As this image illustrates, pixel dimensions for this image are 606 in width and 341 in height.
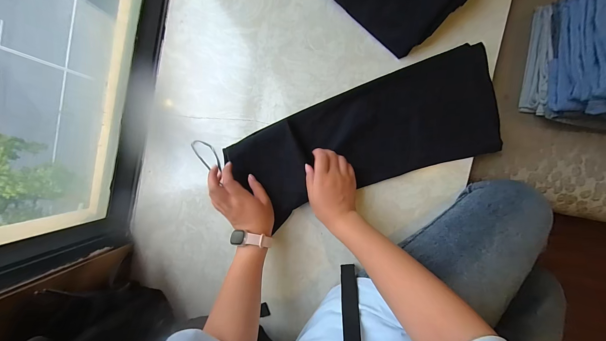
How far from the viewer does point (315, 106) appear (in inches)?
18.55

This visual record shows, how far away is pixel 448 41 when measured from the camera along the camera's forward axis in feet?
1.448

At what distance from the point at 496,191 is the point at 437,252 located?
0.136 m

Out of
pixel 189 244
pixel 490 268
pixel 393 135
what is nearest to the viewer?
pixel 490 268

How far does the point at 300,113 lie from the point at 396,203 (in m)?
0.236

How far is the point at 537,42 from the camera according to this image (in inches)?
17.98

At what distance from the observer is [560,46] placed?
0.404 meters

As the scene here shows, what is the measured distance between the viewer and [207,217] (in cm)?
50.3

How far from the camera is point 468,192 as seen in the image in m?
0.429

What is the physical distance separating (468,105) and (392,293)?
1.112 feet

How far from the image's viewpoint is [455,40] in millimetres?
440

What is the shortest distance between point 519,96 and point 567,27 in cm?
11.5

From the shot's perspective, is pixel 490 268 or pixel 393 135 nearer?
pixel 490 268

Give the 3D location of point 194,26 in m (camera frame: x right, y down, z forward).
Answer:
(-0.206, -0.273, 0.489)

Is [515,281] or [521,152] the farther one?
[521,152]

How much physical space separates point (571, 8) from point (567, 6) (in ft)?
0.042

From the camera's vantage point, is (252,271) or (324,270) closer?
(252,271)

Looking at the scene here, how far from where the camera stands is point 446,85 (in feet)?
1.464

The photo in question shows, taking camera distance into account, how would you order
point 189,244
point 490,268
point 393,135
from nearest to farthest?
point 490,268 < point 393,135 < point 189,244

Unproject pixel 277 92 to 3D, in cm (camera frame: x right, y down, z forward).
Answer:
(-4.7, -14.5, 47.8)

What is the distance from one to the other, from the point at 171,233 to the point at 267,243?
230 millimetres

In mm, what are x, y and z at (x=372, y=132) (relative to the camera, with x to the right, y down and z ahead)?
(126, -69, 466)

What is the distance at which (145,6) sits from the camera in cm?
48.5
